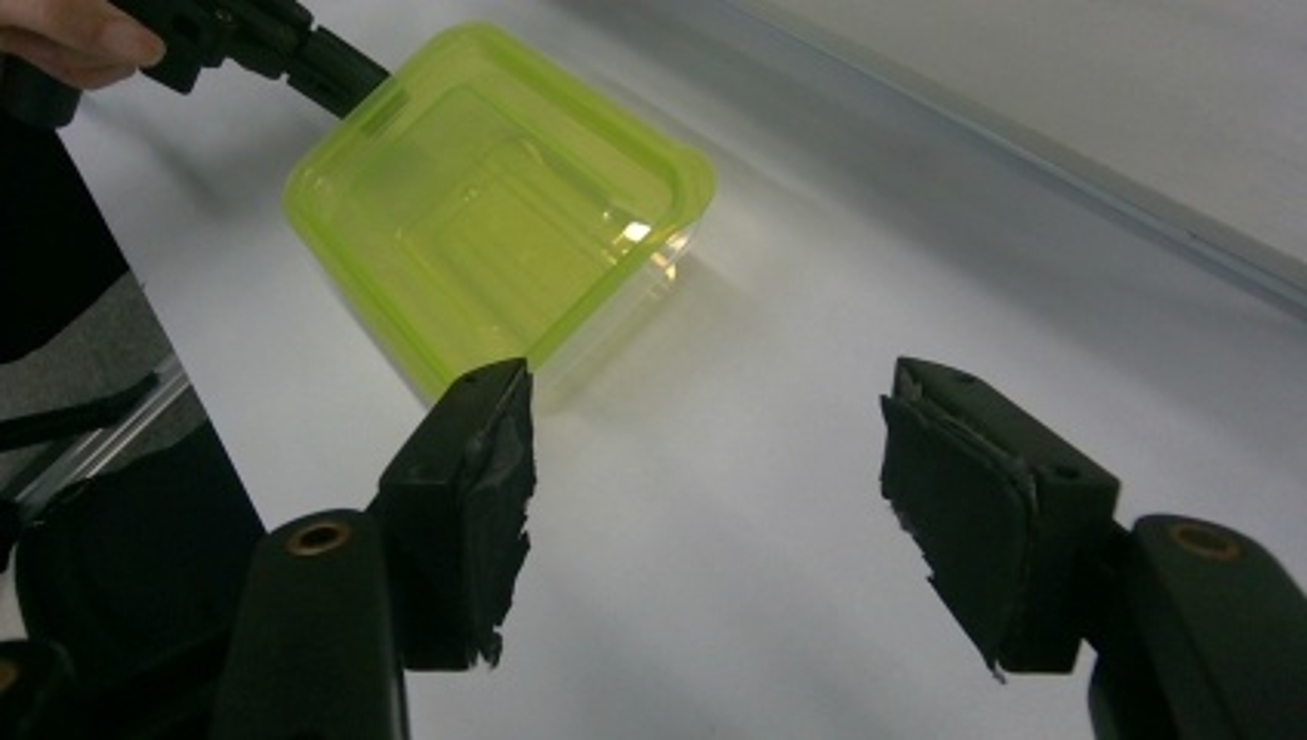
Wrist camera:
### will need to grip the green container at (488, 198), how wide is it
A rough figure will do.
11 cm

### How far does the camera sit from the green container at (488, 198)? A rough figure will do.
28 cm

